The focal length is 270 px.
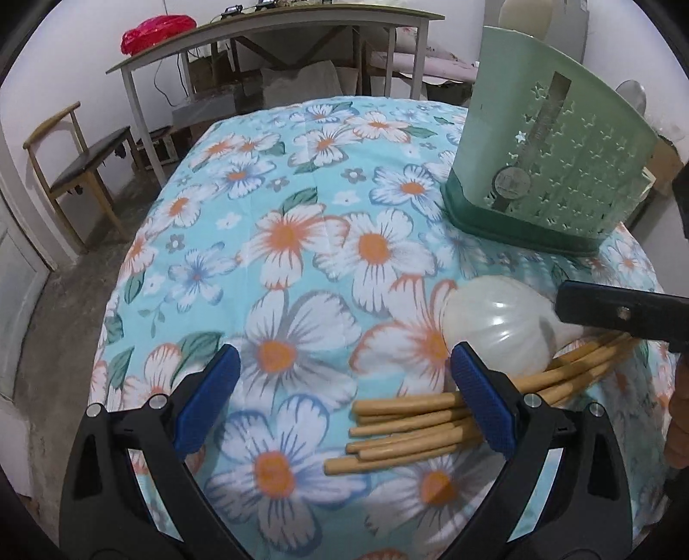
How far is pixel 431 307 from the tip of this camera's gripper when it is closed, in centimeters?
4.8

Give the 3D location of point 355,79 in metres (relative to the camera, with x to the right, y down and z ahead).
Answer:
(0.051, -1.073, 1.169)

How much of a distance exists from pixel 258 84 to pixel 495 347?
1556mm

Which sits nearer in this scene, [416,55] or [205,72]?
[416,55]

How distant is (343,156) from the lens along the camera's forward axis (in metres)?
0.214

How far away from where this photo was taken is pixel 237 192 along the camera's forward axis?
19.7cm

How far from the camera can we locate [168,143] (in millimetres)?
1195

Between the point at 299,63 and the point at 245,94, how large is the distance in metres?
0.591

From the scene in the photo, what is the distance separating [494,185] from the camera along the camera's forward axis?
0.147 metres

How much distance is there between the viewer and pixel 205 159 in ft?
0.820

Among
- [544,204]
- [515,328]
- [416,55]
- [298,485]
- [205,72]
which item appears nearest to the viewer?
[298,485]

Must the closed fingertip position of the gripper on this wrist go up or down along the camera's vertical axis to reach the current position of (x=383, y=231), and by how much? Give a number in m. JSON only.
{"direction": "up", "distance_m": 0.060}

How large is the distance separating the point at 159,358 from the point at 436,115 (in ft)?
1.222

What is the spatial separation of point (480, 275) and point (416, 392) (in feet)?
0.277

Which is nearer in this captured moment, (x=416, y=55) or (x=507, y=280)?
(x=507, y=280)

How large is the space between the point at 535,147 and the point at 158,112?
212.4cm

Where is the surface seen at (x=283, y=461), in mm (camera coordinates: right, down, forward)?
(-26, 77, 87)

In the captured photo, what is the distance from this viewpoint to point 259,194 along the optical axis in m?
0.191

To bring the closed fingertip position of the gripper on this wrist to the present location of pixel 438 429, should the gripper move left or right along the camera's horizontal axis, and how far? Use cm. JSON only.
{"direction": "right", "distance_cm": 4.0}

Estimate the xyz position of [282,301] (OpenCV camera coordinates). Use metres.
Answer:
(-0.031, 0.013, 0.125)

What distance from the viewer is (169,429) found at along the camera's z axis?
0.176 ft

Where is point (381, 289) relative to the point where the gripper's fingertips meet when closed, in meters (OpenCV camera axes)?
(0.018, -0.027, 0.002)

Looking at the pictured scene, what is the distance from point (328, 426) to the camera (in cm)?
9.8

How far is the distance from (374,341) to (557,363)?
4.27 inches

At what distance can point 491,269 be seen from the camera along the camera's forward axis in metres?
0.153

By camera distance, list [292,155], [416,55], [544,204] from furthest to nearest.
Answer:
[416,55]
[292,155]
[544,204]

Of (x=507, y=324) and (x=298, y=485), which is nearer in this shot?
(x=298, y=485)
